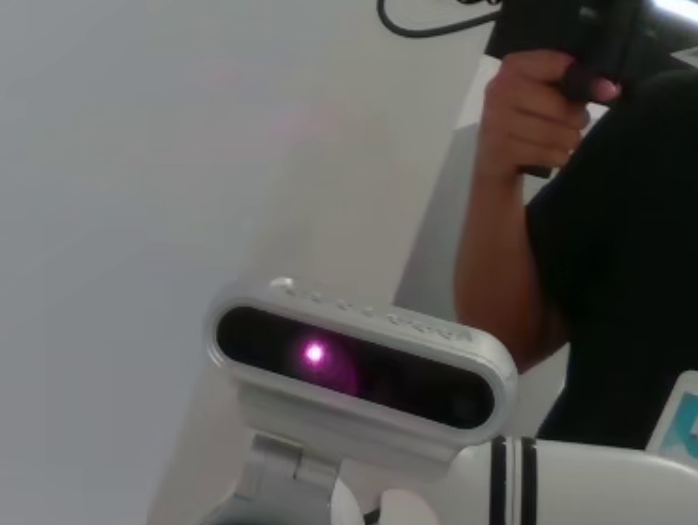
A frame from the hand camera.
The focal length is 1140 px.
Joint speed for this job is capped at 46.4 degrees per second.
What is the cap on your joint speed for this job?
My joint speed is capped at 46.4 degrees per second.
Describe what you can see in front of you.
A silvery, rounded camera-like device with a dark front panel and a glowing pinkish-purple light is mounted on white robotic hardware. Behind it on the right, someone in black clothing is gripping a dark object, with their face out of view. A plain, pale grey surface fills much of the left side.
how far apart the person located at (x=663, y=228) and the surface at (x=81, y=247)
43.5 cm
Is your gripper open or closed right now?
I can't tell, because no gripper fingers or jaws are clearly visible in this view.
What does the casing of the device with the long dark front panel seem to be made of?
Metal or hard plastic
